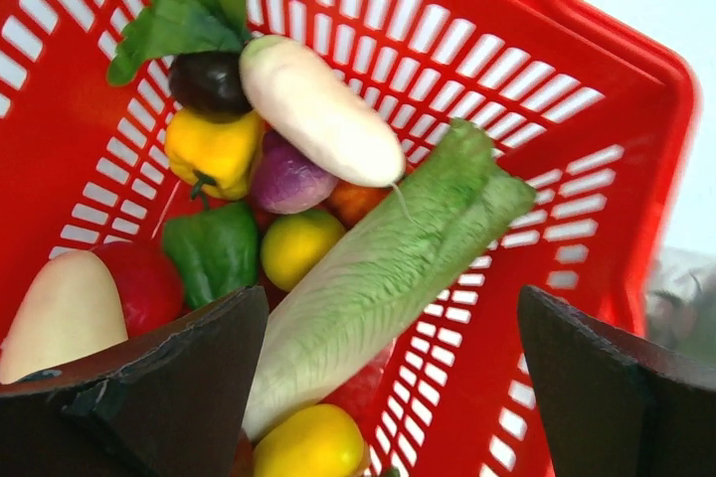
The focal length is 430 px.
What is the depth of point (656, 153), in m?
0.207
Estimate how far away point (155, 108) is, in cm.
30.7
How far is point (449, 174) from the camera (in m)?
0.278
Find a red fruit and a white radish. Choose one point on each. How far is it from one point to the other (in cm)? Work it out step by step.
Red fruit: at (147, 278), depth ≈ 27.7 cm
White radish: at (302, 99), depth ≈ 26.8 cm
Difference across the image ≈ 15.4 cm
Depth difference = 27.7 − 26.8 = 0.9 cm
Straight-line distance = √(difference across the image² + depth difference²) = √(15.4² + 0.9²) = 15.4 cm
